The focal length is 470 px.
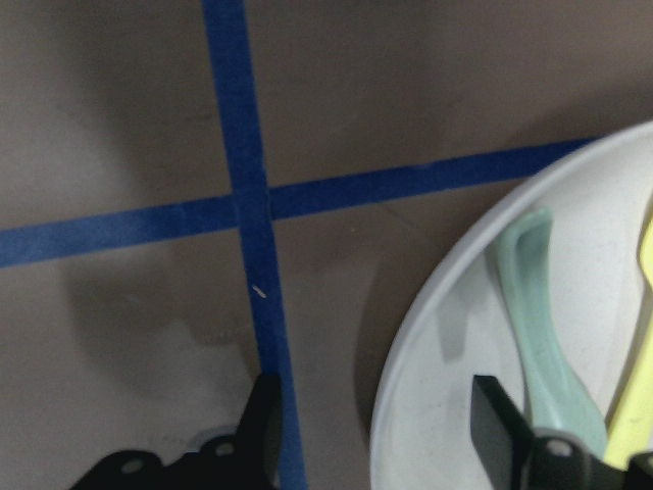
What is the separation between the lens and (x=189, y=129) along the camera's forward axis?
0.13 meters

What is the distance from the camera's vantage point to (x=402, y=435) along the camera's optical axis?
184mm

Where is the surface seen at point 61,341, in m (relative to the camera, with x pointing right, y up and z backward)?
(-0.083, -0.030, -0.145)

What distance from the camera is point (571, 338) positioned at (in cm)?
19.3

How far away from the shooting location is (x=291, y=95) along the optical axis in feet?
0.46

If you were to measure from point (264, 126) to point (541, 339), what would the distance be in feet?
0.44

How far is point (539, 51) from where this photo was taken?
156 mm

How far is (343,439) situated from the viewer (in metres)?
0.19

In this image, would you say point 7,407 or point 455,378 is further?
point 455,378

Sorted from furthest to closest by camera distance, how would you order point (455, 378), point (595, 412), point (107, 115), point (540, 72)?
point (595, 412) → point (455, 378) → point (540, 72) → point (107, 115)

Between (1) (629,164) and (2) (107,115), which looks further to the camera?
(1) (629,164)

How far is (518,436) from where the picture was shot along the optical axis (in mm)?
115

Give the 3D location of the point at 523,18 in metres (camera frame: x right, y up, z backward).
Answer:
(0.062, 0.072, -0.151)

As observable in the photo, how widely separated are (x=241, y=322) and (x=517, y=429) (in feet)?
0.30

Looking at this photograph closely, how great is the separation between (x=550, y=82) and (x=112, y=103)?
0.14 m

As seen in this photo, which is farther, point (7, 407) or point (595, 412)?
point (595, 412)

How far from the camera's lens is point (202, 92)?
0.433 feet

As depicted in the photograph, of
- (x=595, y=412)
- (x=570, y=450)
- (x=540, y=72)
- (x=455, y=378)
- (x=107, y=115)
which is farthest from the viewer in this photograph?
(x=595, y=412)

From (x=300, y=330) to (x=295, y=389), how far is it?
24 millimetres

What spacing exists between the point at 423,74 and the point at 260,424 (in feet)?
0.38

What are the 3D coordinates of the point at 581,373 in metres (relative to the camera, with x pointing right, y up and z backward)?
(0.107, -0.055, -0.202)

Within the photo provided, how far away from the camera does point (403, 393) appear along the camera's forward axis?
0.18 metres

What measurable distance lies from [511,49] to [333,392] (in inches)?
5.37
